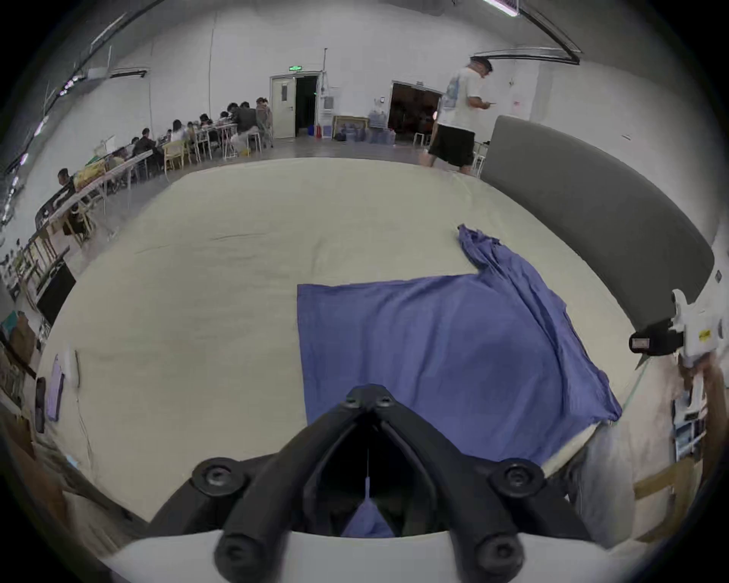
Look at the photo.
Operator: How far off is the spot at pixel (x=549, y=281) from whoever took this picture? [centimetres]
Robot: 46cm
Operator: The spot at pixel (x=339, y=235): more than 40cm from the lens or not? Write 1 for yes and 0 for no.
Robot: 1
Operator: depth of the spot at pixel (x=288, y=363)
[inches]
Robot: 10in
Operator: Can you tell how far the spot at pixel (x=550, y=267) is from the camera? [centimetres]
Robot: 51cm
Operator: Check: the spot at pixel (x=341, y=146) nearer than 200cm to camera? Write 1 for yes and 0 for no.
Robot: 0
